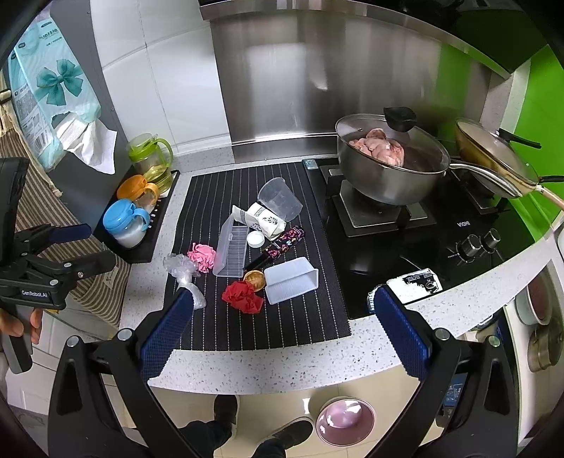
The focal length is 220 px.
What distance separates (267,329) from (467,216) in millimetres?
543

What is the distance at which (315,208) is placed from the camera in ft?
1.483

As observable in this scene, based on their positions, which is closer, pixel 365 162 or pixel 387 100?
pixel 365 162

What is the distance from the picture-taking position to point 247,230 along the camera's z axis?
0.418 metres

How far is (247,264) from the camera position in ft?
1.235

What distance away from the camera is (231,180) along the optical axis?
53.4cm

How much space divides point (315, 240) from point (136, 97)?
538mm

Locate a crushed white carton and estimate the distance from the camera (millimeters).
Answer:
[263,220], 378 millimeters

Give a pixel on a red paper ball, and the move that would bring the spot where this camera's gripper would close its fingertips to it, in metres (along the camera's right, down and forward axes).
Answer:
[243,297], offset (-0.058, 0.064, 0.181)

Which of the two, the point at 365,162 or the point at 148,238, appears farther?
the point at 148,238

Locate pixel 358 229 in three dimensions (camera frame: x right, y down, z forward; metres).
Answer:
(0.147, 0.001, 0.399)

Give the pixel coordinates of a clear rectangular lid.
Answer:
(233,250)

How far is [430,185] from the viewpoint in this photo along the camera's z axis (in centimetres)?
29.9

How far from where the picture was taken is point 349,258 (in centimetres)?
36.8

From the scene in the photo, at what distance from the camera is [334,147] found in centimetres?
57.1

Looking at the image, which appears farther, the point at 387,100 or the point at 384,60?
the point at 387,100

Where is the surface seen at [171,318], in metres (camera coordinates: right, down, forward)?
(-0.048, 0.039, 0.080)

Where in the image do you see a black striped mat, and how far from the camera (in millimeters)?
(247, 327), 305 millimeters

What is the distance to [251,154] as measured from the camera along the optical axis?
0.563 meters

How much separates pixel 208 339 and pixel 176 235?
0.235 meters

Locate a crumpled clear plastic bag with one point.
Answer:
(182, 271)

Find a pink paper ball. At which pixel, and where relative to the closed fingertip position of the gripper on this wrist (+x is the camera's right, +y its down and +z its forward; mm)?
(202, 255), offset (-135, 8, 220)

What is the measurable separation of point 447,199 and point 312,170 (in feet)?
1.227
